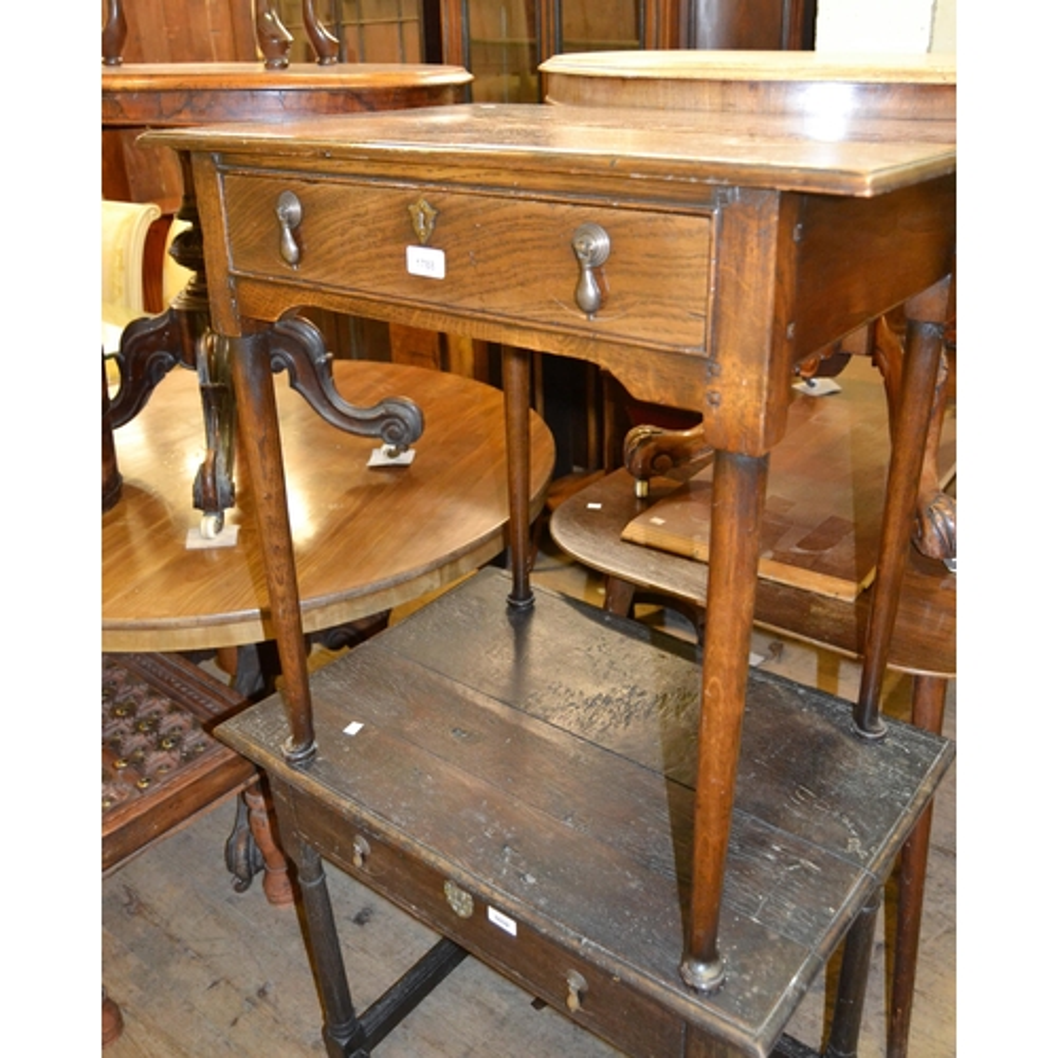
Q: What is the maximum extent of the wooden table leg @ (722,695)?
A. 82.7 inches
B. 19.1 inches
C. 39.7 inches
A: B. 19.1 inches
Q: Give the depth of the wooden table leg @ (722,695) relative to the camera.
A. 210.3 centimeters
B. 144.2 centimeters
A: B. 144.2 centimeters
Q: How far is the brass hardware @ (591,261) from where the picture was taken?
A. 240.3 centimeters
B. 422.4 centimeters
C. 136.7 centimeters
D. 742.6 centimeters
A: C. 136.7 centimeters
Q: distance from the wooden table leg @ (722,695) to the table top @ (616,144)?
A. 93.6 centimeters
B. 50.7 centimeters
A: B. 50.7 centimeters
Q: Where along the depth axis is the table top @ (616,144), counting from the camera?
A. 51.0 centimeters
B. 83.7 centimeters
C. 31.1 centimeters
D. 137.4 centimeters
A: D. 137.4 centimeters
